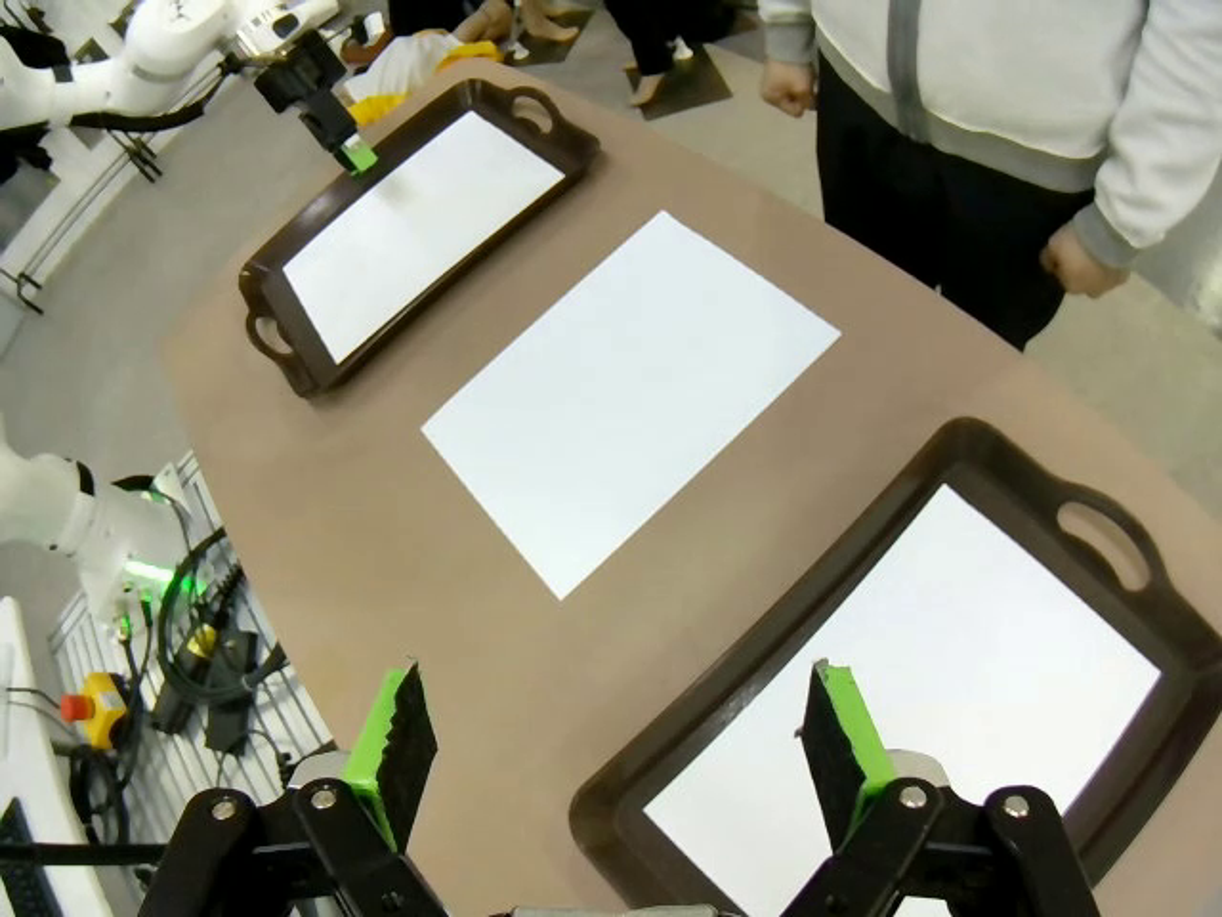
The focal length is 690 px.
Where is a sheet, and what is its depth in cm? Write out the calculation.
Position in the image: (617, 396)
Edge pixels: (489, 515), (750, 271)
Span in pixels = √((750 − 489)² + (515 − 271)²) = 357 px
Real span ≈ 29.4 cm
Depth = focal length × real span / span in pixels = 690 × 29.4 / 357 = 56.8 cm
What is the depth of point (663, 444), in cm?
51.6
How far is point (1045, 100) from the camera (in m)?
0.415
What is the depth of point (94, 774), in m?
0.703
